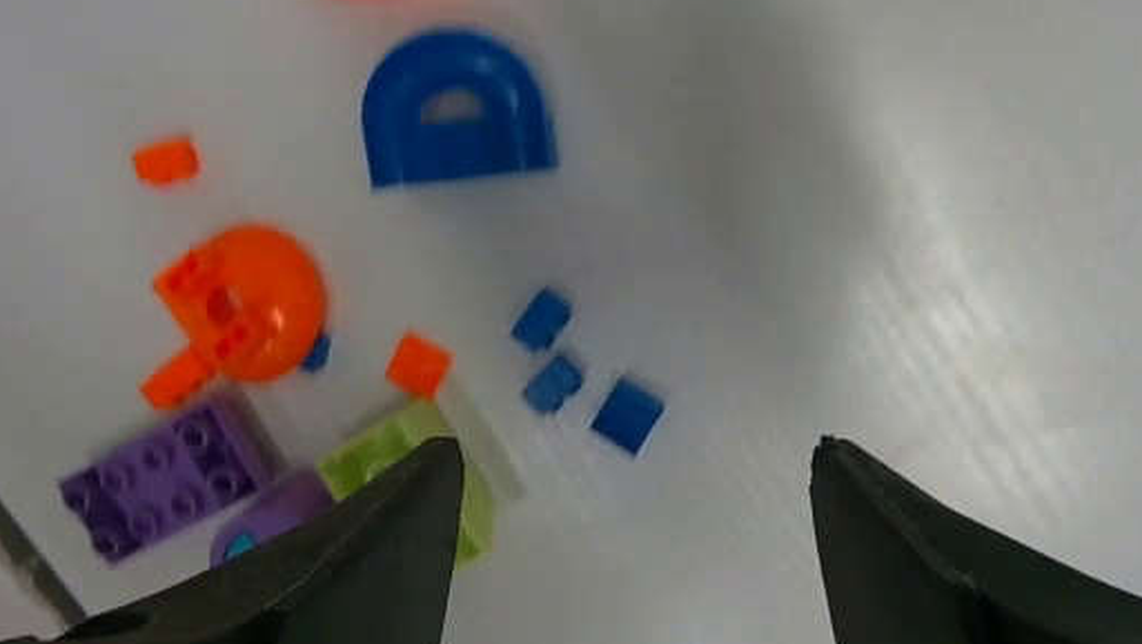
[request] If a divider were set up midway between the lime green brick at pixel (359, 455) and the purple brick at pixel (161, 482), which compartment would the lime green brick at pixel (359, 455) end up in, from the camera's view: right or left?
[reply] right
[request] Suppose a light puff of air blows the purple brick at pixel (161, 482) slightly toward the camera's right. Do the purple brick at pixel (161, 482) and the lime green brick at pixel (359, 455) end up further apart or closer together?
[reply] closer together
